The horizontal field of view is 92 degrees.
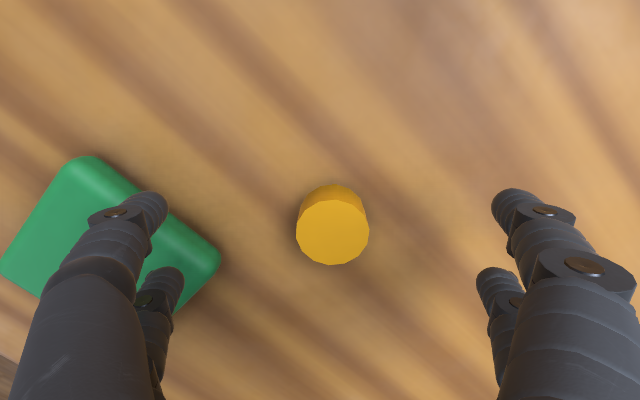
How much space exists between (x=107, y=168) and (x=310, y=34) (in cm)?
11.9

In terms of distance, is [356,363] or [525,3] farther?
[356,363]

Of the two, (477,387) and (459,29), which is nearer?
(459,29)

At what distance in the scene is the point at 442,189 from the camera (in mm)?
164

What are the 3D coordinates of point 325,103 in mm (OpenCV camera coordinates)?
(3, -47, 150)

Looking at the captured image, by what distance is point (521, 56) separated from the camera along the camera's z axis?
140 mm

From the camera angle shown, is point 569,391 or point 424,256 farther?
point 424,256

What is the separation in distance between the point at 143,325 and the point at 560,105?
19.9cm

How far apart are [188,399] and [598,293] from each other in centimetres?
26.3

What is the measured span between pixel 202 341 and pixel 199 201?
0.10 m

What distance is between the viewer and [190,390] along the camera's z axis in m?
0.23

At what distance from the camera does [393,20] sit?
0.14 meters

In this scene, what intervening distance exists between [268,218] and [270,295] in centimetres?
5.3

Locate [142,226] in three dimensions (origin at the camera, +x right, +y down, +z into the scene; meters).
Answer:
(-0.061, 0.009, 0.106)

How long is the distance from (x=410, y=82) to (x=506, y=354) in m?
0.12

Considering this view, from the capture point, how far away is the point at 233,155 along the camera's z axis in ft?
0.53

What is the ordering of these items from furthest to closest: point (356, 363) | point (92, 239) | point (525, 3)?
point (356, 363)
point (525, 3)
point (92, 239)

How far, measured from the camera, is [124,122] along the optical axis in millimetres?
156

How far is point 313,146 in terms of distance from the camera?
0.16m

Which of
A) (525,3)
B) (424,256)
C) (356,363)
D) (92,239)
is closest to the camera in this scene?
(92,239)

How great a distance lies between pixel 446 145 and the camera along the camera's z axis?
6.12 inches

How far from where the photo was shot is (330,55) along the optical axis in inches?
5.58

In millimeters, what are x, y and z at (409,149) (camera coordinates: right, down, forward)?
(45, -25, 157)
